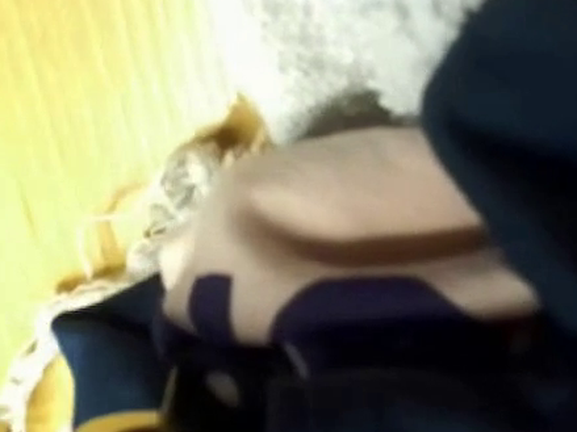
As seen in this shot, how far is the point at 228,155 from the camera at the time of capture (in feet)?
0.623

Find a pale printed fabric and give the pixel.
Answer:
[360,184]

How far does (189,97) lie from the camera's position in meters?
0.189

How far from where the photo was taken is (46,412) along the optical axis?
0.777ft

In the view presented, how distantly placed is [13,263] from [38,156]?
29 millimetres

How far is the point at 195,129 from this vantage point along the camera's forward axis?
0.192m

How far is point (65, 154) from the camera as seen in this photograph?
206 millimetres

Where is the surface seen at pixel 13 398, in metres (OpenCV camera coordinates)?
(-0.067, 0.045, 0.236)

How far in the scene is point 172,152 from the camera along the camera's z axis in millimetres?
196

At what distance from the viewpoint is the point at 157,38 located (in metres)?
0.186

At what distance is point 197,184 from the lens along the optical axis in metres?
0.191

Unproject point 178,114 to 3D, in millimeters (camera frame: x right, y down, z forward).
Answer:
(-22, -20, 192)
